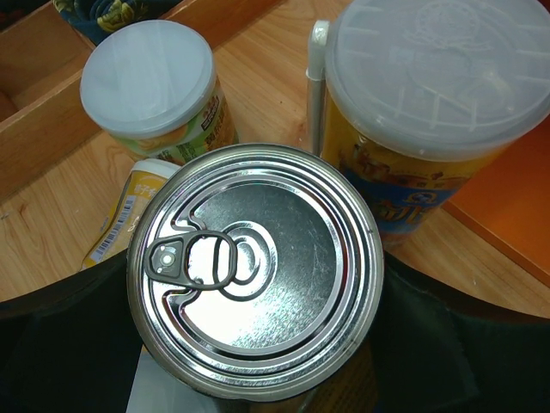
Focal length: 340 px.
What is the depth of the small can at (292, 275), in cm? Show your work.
True size: about 7.6 cm
Edges: (128, 264), (381, 281)
Apparent size = sqrt((381 - 128)^2 + (281 - 264)^2) = 254 px
Depth = focal length * true size / apparent size = 340 * 7.6 / 254 = 10.2 cm
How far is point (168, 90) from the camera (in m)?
0.172
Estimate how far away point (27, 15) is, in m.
0.264
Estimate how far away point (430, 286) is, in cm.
8.7
